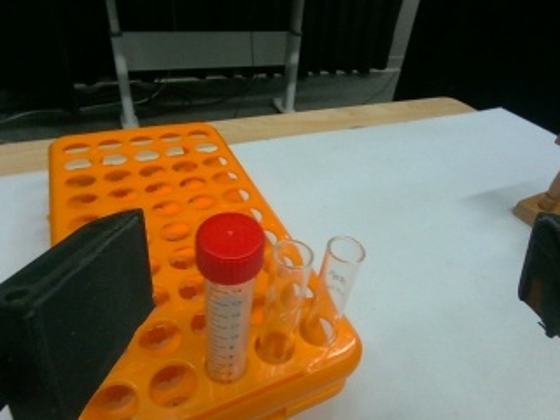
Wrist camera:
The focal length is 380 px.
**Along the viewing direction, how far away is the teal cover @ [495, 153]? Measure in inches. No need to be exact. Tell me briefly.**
I'd need a view that shows the teal cover, and this one doesn't.

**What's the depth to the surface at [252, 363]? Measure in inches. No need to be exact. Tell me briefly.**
6 inches or so.

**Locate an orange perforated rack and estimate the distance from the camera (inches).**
[146, 188], 10 inches

